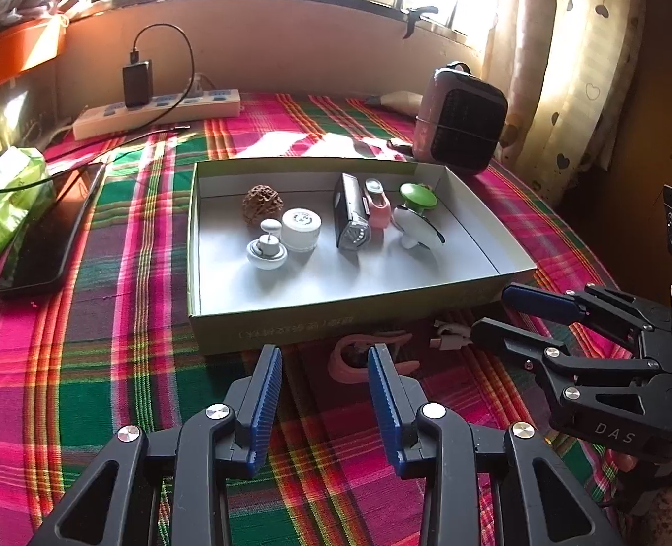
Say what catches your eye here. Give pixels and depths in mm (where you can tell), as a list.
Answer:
- pink clip [338,364]: 147 mm
- phone [49,237]

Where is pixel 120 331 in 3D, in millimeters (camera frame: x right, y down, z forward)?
(-124, 34, 140)

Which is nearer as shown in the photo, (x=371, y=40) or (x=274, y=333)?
(x=274, y=333)

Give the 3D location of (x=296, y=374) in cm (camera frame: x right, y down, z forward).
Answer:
(-2.0, 5.3, 15.1)

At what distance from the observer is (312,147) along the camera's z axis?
332 mm

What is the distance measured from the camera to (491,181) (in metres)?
0.399

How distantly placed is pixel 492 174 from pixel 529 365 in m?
0.397

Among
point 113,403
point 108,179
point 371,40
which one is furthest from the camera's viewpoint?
point 371,40

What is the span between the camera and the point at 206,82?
40.2 centimetres

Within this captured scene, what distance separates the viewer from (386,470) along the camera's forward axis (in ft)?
0.408

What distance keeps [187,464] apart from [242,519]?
0.247 ft

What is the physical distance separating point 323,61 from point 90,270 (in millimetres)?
542

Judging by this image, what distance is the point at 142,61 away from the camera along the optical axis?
11.00 inches

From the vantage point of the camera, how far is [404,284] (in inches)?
8.25

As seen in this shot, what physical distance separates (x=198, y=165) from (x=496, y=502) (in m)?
0.258

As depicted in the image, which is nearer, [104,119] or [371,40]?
[104,119]

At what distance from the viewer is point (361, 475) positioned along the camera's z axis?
121mm

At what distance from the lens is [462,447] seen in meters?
0.062
